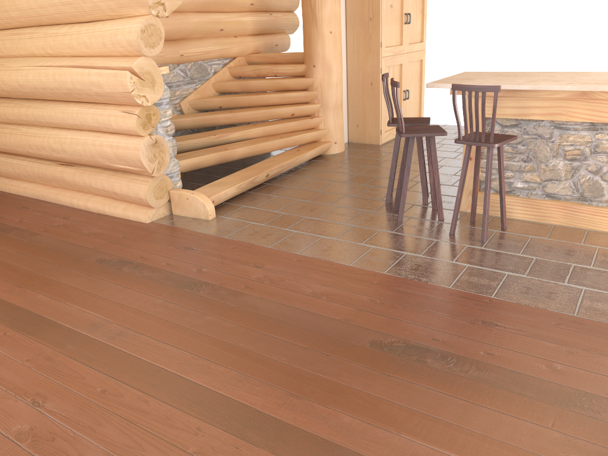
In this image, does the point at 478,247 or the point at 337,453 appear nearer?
the point at 337,453

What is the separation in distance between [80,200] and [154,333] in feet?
10.3

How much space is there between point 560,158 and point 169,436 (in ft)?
13.2

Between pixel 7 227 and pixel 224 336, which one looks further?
pixel 7 227

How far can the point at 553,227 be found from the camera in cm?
479

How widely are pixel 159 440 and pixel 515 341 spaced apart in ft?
6.81

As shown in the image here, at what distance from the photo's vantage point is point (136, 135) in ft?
17.0

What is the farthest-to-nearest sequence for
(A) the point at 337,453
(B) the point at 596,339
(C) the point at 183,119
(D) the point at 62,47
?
(C) the point at 183,119 > (D) the point at 62,47 > (B) the point at 596,339 > (A) the point at 337,453

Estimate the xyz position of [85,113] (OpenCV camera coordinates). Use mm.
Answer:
(-2282, -1198, 5491)

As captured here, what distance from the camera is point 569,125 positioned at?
14.9 feet

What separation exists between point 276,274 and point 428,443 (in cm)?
201

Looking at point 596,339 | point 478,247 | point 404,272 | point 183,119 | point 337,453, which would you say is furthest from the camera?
point 183,119

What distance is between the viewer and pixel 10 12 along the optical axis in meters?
5.71

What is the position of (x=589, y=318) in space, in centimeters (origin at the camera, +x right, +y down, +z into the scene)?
(181, 57, 334)

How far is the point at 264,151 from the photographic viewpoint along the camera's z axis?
692cm

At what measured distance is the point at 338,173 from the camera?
22.6ft

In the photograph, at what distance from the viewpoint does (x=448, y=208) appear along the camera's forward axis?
5409mm

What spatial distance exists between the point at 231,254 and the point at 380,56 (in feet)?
15.3

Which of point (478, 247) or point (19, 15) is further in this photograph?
point (19, 15)

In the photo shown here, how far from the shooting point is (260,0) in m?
8.06

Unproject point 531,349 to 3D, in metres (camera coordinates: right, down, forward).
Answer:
(1.32, 0.71, 3.06)

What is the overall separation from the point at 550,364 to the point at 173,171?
13.4ft

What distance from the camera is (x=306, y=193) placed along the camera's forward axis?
6.13 meters
